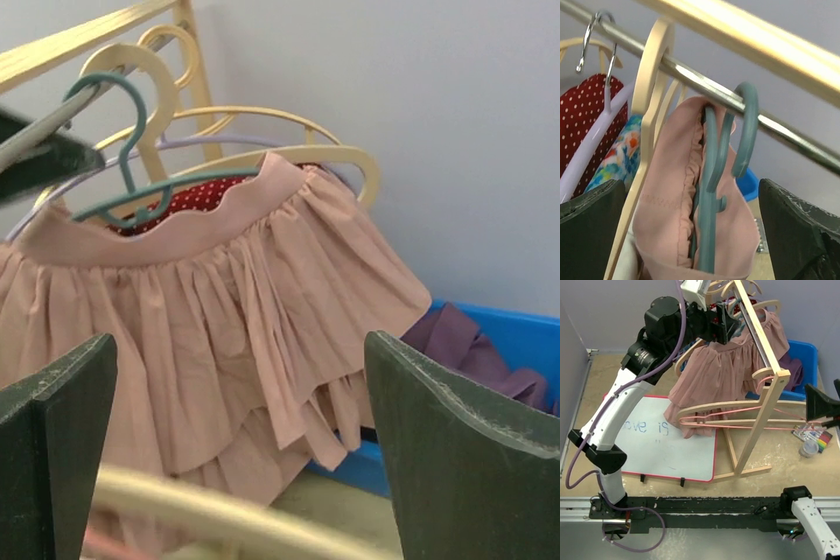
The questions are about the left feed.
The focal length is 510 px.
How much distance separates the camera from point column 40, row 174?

About 31.2 centimeters from the camera.

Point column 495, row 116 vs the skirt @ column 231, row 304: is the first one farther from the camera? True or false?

True

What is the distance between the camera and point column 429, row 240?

Estimated at 78.5 centimeters.

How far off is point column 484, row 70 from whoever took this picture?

Looks like 63.7 centimeters.

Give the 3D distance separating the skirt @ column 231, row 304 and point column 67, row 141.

About 18.5 centimeters, straight-line.

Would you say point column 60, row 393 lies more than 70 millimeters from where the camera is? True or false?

True

